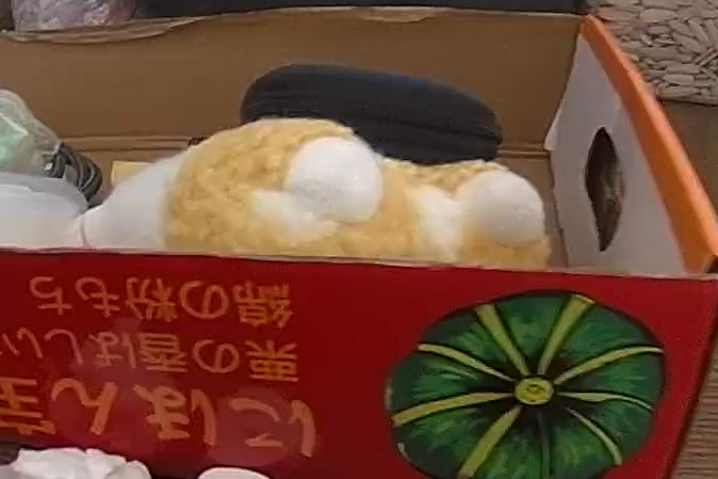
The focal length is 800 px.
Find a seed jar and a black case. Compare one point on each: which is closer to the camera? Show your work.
Seed jar: pixel (664, 3), depth: about 38.6 cm
Black case: pixel (374, 101), depth: about 19.2 cm
Comparison: 19.2 < 38.6
Closer: black case
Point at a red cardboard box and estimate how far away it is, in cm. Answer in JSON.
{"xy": [183, 374], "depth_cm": 17.1}
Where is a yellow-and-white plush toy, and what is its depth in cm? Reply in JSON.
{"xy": [344, 204], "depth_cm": 15.9}
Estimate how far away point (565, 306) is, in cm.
14.1
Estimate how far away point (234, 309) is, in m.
0.157
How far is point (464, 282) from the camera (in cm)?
14.2
